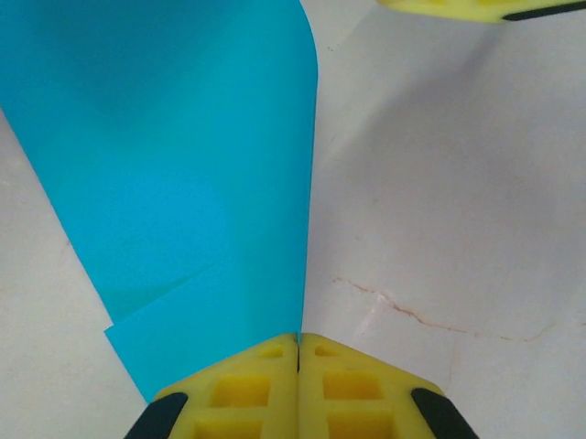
Along the camera's viewing axis, the spot at (217, 229) is 11.3cm out.
The camera sees the spot at (318, 182) at a depth of 12.8cm.
Measured from the camera, the spot at (150, 48) is 11.7cm away.
